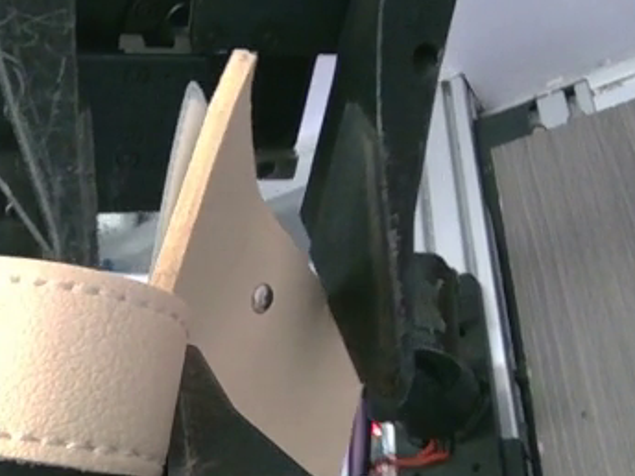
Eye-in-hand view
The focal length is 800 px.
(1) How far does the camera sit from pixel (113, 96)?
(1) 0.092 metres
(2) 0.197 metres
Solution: 2
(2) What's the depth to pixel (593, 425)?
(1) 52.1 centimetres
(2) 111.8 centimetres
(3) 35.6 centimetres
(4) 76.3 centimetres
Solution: 1
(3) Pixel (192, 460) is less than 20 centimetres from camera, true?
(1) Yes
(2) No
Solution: 1
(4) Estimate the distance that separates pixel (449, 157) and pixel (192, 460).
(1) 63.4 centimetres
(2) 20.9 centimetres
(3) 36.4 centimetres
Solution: 1
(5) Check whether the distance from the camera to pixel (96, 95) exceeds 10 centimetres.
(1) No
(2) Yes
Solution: 2
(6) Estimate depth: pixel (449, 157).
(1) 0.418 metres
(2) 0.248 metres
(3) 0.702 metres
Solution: 3
